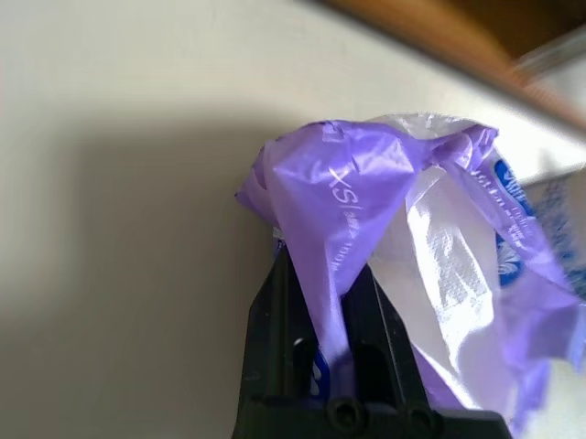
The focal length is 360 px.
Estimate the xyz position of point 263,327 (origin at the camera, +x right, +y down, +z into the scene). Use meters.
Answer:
(-0.006, 0.020, 0.068)

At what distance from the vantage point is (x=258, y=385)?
2.43 inches

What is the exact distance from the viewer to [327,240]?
73 millimetres

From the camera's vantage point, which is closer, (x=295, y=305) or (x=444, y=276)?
(x=295, y=305)

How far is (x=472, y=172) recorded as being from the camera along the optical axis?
113mm

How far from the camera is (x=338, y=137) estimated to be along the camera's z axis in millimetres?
80

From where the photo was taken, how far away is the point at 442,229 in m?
0.11

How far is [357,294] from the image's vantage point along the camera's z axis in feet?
0.25

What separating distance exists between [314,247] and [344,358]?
0.88 inches

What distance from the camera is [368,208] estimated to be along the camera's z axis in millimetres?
80

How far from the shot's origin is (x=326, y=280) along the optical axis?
0.07 metres

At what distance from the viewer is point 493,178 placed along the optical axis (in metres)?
0.12

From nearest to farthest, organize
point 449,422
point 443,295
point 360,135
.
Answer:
point 449,422 < point 360,135 < point 443,295

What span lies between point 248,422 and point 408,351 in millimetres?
32

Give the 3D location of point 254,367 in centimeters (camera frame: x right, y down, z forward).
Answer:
(-0.7, 2.6, 6.3)

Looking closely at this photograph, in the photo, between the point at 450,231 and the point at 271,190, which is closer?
the point at 271,190

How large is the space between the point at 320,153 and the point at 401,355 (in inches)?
1.72

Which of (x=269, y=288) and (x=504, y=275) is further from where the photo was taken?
(x=504, y=275)

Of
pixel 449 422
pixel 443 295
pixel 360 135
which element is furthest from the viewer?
pixel 443 295

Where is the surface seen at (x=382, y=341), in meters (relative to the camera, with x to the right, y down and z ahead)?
(0.017, 0.023, 0.068)

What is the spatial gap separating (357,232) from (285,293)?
0.02m

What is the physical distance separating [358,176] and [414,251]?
38mm
